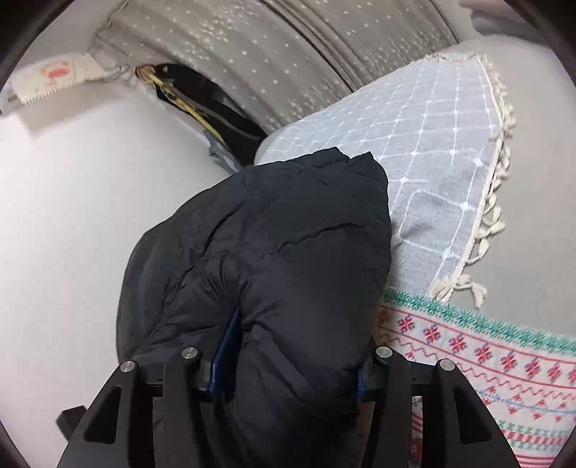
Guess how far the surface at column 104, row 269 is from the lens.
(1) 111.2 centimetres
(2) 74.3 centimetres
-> (2) 74.3 centimetres
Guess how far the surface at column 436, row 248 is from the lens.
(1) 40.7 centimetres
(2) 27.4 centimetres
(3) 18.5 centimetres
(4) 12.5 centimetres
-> (3) 18.5 centimetres
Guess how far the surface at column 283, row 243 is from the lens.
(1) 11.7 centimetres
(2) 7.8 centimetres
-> (1) 11.7 centimetres
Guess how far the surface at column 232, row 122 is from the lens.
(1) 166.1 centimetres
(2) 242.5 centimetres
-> (1) 166.1 centimetres
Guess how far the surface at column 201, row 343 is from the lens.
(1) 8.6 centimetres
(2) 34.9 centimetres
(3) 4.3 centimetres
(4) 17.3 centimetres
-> (1) 8.6 centimetres
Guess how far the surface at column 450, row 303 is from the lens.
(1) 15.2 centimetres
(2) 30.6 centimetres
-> (1) 15.2 centimetres
